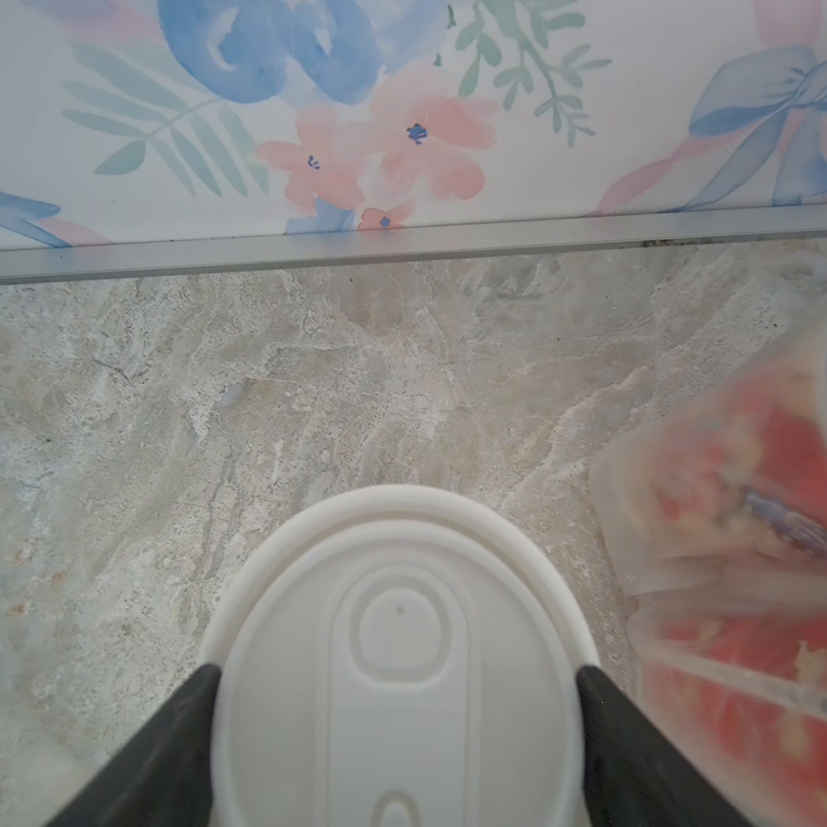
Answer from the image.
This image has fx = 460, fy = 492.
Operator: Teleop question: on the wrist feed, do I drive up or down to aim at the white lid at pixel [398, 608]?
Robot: up
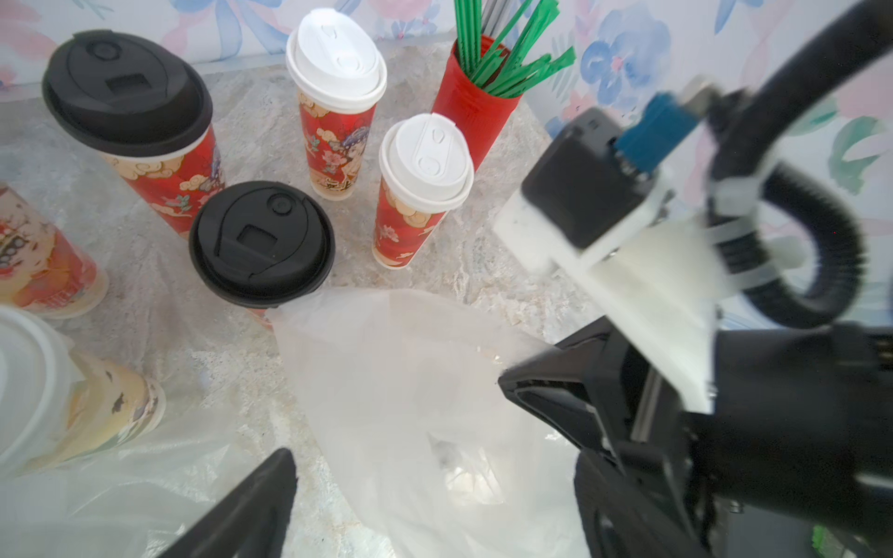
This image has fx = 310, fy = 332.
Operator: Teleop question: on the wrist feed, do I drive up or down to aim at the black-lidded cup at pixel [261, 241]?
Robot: up
